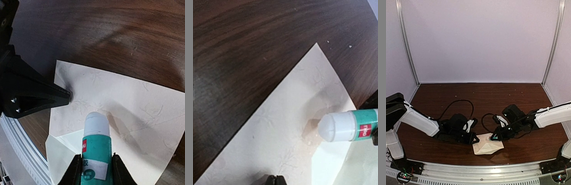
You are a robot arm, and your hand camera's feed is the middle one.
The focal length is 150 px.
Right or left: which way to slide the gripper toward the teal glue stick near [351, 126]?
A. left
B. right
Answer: B.
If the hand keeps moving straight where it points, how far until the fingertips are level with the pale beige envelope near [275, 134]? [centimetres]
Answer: 2.1 cm
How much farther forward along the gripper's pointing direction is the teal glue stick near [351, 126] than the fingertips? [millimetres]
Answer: 16 mm
